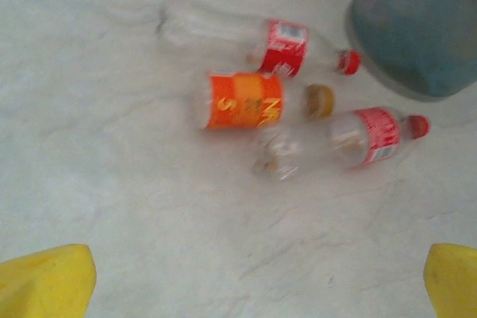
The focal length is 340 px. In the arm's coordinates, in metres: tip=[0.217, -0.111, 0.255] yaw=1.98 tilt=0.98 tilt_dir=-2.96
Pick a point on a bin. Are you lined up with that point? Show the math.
Bin: at (452, 12)
Spot straight below the gripper: (170, 296)
Gap right in the image ≈ 0.248 m
Gap up in the image ≈ 0.268 m
Image right, in the arm's axes = (cos(yaw), sin(yaw)) = (cos(1.98), sin(1.98)) = (-0.398, 0.917)
Image up, in the arm's axes = (-sin(yaw), cos(yaw)) = (-0.917, -0.398)
Move = gap right · image right + gap up · image up = 0.248 · (-0.398, 0.917) + 0.268 · (-0.917, -0.398) = (-0.344, 0.121) m
Target = tip + move = (0.217, -0.111) + (-0.344, 0.121) = (-0.127, 0.010) m
Length of the move = √((-0.344)² + 0.121²) = 0.365 m
Lined up (within 0.02 m)? 0.365 ≥ 0.02, so no
